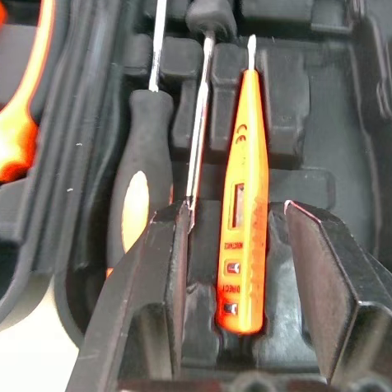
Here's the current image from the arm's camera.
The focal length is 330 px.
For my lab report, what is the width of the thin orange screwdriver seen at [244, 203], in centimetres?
1.7 cm

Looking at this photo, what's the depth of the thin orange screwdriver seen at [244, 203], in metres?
0.121 m

